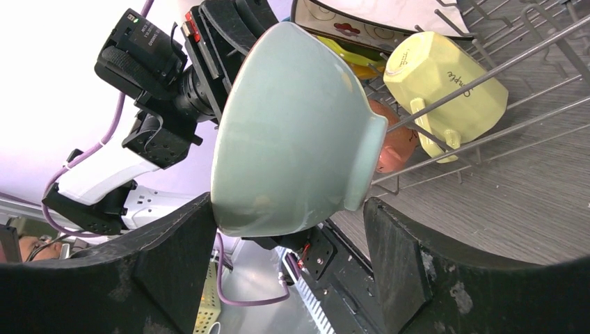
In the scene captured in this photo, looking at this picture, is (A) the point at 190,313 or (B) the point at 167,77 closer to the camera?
(A) the point at 190,313

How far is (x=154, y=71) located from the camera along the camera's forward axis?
0.872ft

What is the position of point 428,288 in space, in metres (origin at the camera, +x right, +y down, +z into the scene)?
(0.035, 0.032, 0.079)

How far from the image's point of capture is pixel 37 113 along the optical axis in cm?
61.8

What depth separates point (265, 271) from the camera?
27.37 inches

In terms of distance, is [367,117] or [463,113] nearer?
[367,117]

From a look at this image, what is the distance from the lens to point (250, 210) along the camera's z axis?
12.5 centimetres

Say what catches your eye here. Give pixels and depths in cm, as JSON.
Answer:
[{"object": "pale yellow mug", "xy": [445, 77], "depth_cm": 27.9}]

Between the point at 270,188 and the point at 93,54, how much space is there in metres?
0.69

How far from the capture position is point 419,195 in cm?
41.4

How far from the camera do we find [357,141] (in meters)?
0.13

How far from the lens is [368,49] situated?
42.8 centimetres

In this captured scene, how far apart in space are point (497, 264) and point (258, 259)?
0.72m

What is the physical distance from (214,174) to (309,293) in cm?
47.1

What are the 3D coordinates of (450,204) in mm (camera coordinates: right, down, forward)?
(191, 46, 371)

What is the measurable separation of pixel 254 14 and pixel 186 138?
166mm

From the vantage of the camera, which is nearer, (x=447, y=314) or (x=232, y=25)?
(x=447, y=314)

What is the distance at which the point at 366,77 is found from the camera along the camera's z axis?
0.51 meters
